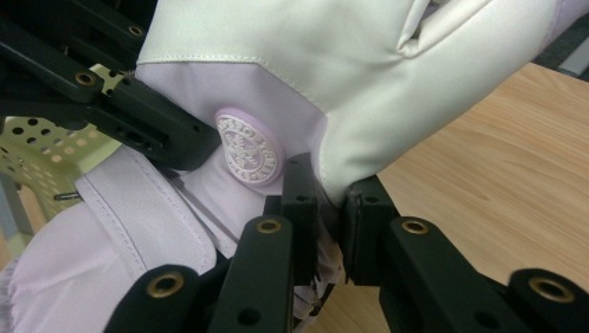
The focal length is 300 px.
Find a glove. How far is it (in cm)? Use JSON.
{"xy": [332, 79], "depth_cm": 8.3}
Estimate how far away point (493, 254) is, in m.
0.238
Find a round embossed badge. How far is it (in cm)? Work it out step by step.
Position in the image: (254, 156)
Endpoints: (243, 113), (261, 185)
Size in the image = √((261 - 243)² + (185 - 113)²) = 74 px
Actual size ≈ 2.4 cm
Depth = focal length × actual size / size in the image = 300 × 2.4 / 74 = 9.7 cm
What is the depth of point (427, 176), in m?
0.282
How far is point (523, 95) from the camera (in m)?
0.318
